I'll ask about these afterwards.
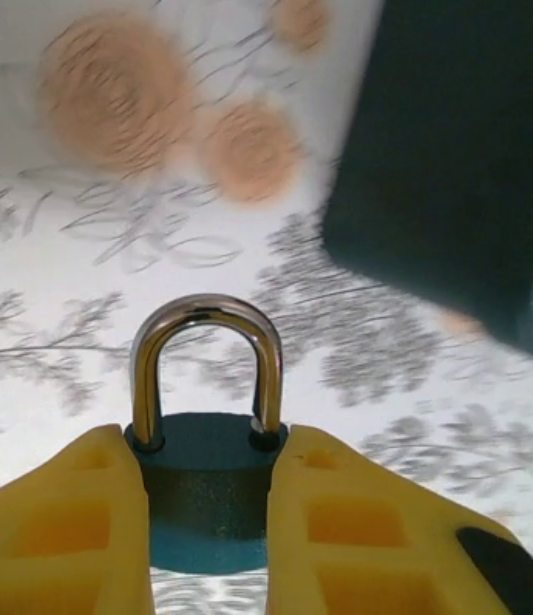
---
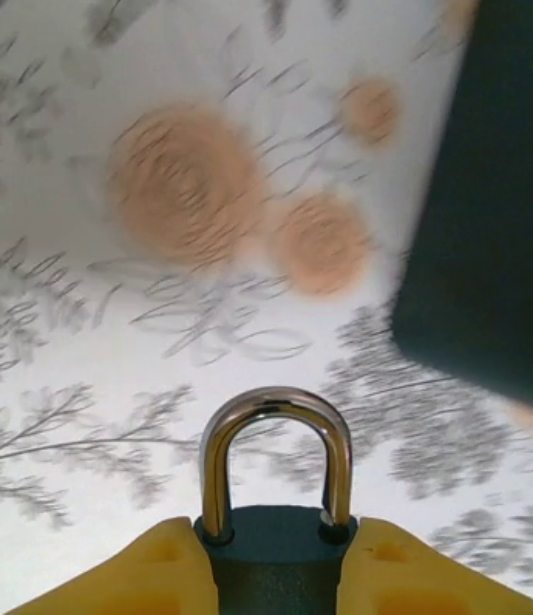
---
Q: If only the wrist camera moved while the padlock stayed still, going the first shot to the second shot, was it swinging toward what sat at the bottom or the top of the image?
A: the top
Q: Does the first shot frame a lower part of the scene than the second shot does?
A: yes
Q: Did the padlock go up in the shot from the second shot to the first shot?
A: yes
